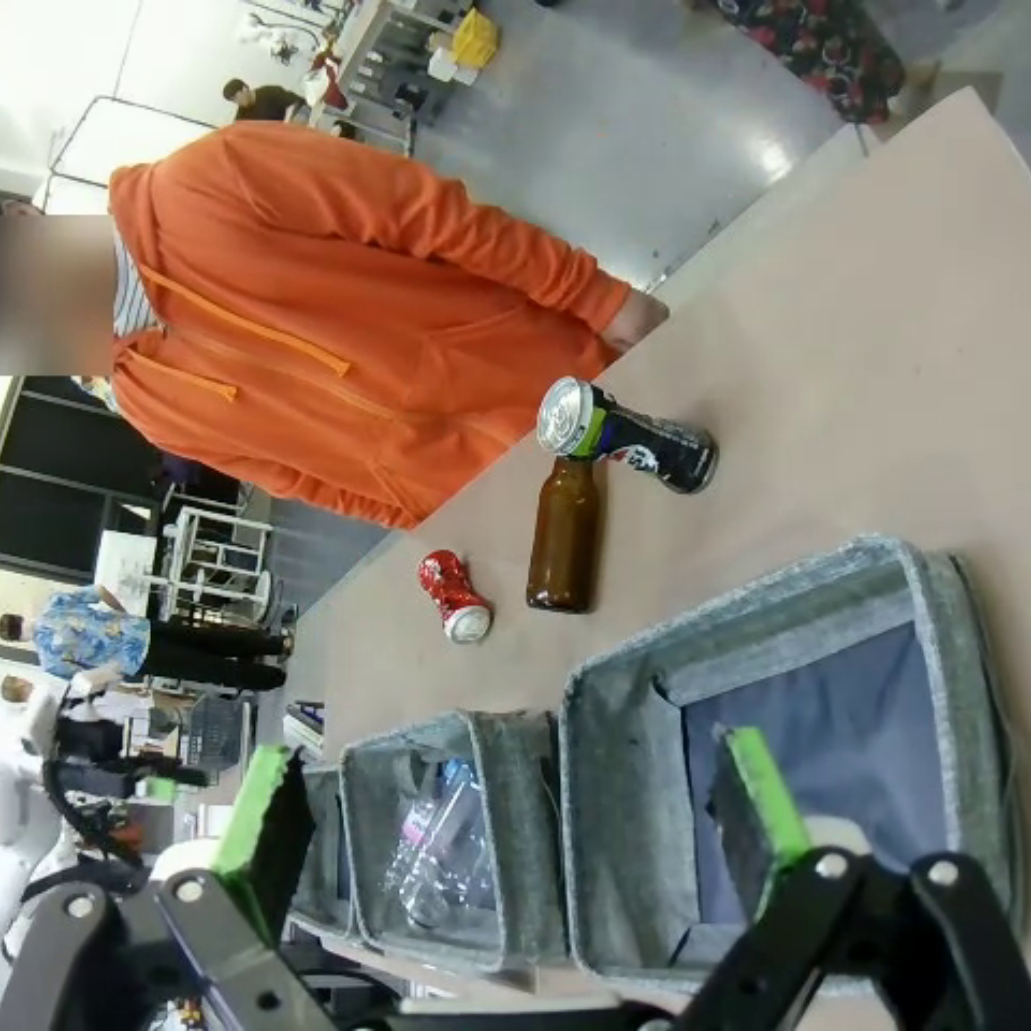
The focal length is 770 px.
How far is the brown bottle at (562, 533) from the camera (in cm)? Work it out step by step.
Actual span ≈ 5.5 cm
Edge pixels: (536, 530), (597, 538)
Apparent span = sqrt((597 - 536)^2 + (538 - 530)^2) = 62 px
Depth = focal length * actual span / apparent span = 770 * 5.5 / 62 = 68.3 cm
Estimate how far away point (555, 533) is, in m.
0.673
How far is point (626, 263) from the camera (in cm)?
237.6
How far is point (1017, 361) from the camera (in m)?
0.359
